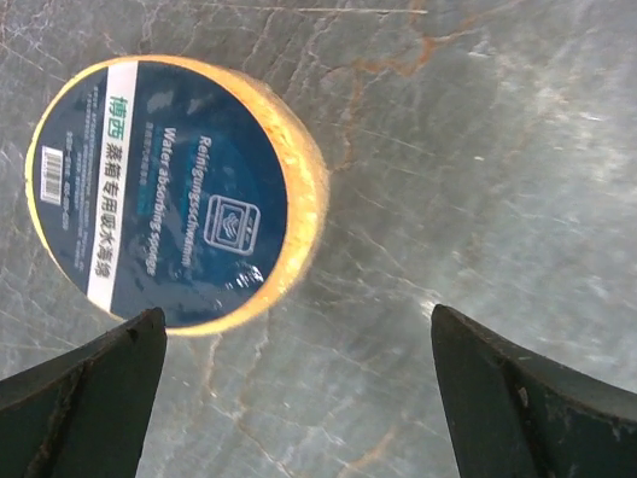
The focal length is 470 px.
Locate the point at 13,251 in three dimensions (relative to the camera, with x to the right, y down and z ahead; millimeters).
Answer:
(-146, 6, 220)

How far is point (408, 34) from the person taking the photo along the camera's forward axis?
178 mm

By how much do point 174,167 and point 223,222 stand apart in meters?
0.03

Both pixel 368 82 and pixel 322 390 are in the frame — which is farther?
pixel 322 390

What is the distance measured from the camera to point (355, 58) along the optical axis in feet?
0.60

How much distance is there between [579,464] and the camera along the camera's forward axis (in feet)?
0.23

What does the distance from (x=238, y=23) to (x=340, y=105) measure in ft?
0.16

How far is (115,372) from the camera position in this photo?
10.7 cm

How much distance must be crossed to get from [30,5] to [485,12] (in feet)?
0.58

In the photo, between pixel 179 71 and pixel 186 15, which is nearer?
pixel 179 71

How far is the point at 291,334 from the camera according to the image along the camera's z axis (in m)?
0.22

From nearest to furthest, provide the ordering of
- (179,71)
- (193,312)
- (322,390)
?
(179,71) → (193,312) → (322,390)

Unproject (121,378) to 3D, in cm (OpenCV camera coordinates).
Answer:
(-4.7, 3.3, 11.0)

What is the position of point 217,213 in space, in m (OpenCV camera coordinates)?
(-0.035, -0.009, 0.163)

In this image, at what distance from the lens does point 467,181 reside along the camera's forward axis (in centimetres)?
19.0

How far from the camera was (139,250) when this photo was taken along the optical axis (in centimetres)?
17.0

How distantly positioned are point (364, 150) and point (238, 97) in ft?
0.20

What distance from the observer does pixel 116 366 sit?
4.24 inches

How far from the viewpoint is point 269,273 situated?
16.7 centimetres

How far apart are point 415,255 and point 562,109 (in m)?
0.08

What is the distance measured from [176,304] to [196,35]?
0.10m

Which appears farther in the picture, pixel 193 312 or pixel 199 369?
pixel 199 369

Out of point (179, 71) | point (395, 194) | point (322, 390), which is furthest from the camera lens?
point (322, 390)
